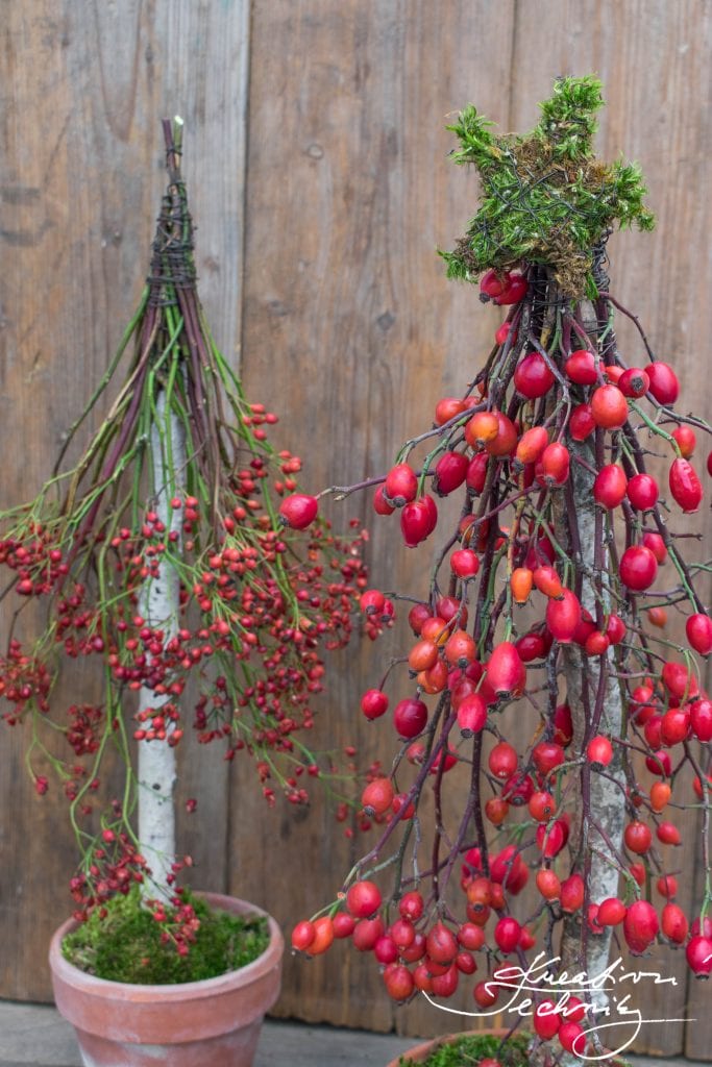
1. Depth-wise, which is further back, the clay pot rim seen at (x=173, y=986) or the birch trunk seen at (x=589, y=721)? Reply in plain English.
The farther one is the clay pot rim.
2. Estimate the camera's range to the moss star shape. Reply in plain English.
I'd say 0.734 m.
3. In three-dimensional space, how far apart are the clay pot rim seen at (x=173, y=986) and the birch trunk seen at (x=589, y=721)? Reply in plain English.
I'd say 0.324 m.
